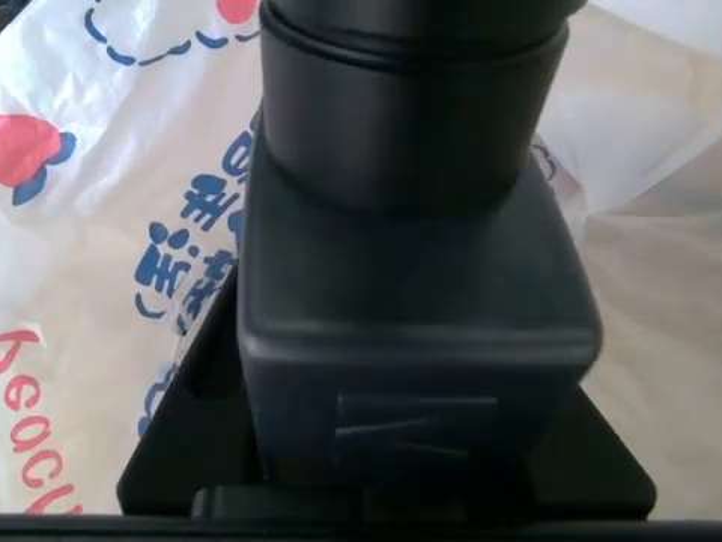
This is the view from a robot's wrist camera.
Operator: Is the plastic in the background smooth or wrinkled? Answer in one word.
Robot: Wrinkled
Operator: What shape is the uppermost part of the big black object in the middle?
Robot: Round, like a cylinder
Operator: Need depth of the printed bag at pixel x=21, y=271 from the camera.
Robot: Roughly 14.1 cm.
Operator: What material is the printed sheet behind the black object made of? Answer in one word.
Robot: Plastic
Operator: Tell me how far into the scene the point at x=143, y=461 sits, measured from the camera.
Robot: Approximately 6.7 cm.
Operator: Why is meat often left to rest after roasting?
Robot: To keep it juicy
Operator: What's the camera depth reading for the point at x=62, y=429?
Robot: 14.5 cm, roughly.
